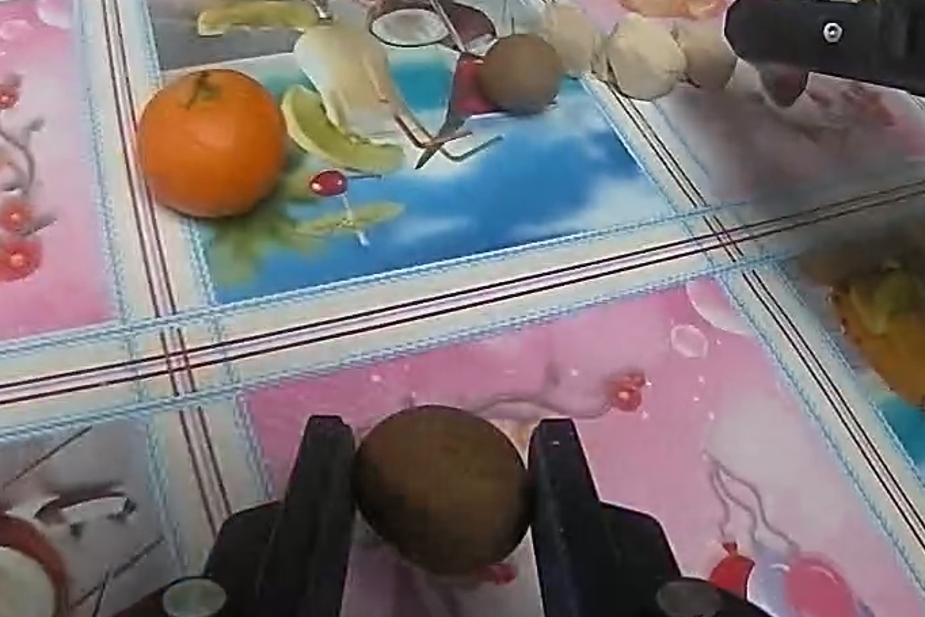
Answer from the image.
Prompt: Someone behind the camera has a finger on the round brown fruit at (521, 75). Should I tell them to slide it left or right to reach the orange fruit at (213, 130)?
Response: Left

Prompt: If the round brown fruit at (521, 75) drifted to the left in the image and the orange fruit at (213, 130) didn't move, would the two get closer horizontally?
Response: Yes

